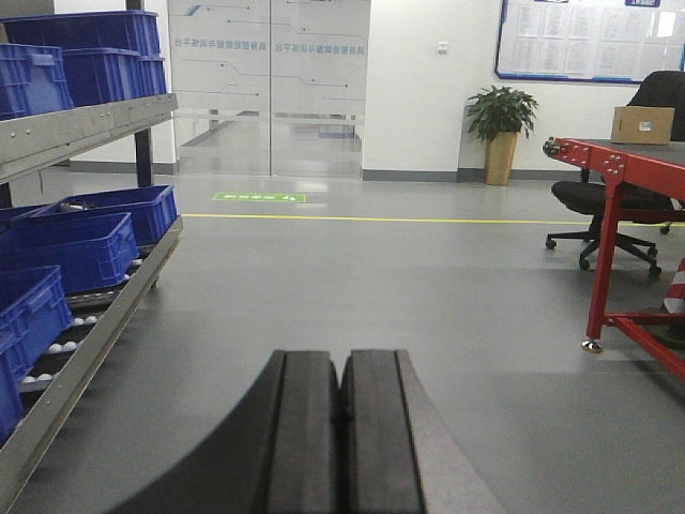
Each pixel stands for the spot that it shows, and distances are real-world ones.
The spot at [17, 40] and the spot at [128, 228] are 2.6 ft apart.
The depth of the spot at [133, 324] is 7.0 ft.
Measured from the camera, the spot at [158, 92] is 6.9 ft away.
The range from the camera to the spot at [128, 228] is 6.1 ft.
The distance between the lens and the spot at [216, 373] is 6.0 ft.
